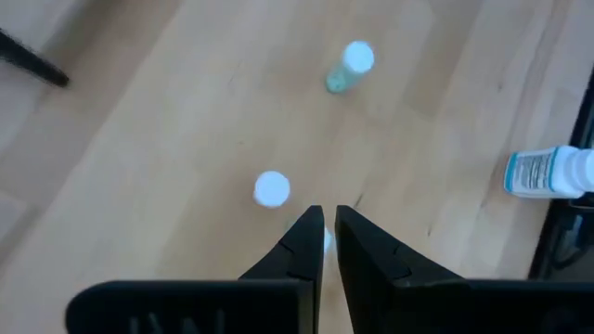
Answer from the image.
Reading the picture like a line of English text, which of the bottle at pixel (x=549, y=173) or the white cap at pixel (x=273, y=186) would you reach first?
The white cap
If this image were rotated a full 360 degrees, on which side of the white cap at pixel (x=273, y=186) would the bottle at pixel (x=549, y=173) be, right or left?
Right
